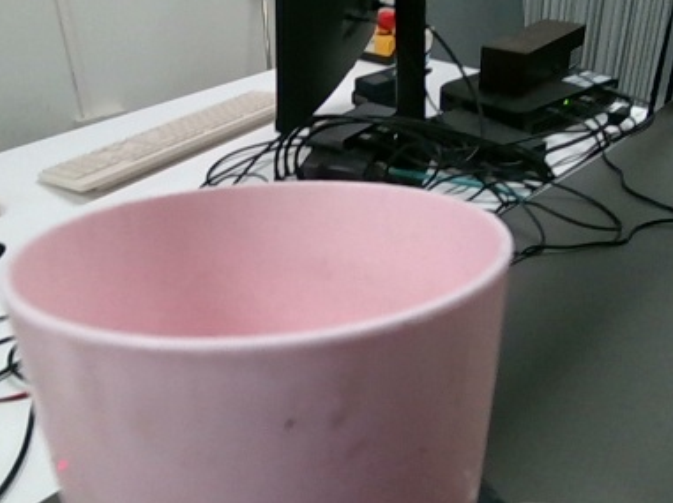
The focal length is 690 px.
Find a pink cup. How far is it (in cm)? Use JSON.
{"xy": [262, 360], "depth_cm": 8.4}
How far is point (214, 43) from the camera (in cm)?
256.8
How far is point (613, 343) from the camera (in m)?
0.630
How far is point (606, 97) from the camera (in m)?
1.114
